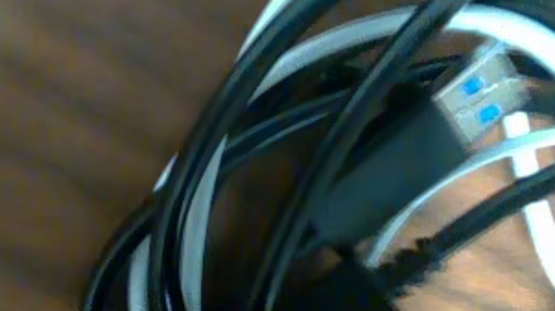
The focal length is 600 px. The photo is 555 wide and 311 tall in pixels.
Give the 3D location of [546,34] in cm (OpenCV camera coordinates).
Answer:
(4.7, -2.1, 11.0)

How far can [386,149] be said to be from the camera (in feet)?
0.318

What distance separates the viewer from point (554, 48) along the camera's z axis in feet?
0.363

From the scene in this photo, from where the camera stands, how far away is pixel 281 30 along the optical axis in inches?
3.70

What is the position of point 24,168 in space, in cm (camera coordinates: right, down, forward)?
(-3.8, 0.2, 8.6)

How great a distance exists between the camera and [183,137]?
0.322 ft

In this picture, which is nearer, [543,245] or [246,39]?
[246,39]

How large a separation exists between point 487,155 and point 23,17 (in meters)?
0.083

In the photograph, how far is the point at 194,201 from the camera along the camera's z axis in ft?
0.290

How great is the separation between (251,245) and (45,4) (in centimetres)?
5.1

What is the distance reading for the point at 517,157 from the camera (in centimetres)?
12.3

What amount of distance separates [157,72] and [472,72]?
0.052 metres

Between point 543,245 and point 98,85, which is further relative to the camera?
point 543,245

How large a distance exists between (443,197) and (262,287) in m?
0.047

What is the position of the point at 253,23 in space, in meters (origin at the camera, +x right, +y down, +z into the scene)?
(-0.004, -0.022, 0.103)

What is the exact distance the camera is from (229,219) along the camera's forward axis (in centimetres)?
10.0

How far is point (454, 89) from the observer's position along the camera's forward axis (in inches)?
3.97

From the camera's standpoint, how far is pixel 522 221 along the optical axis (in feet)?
0.453

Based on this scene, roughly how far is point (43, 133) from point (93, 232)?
0.017m

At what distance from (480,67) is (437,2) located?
0.044 feet
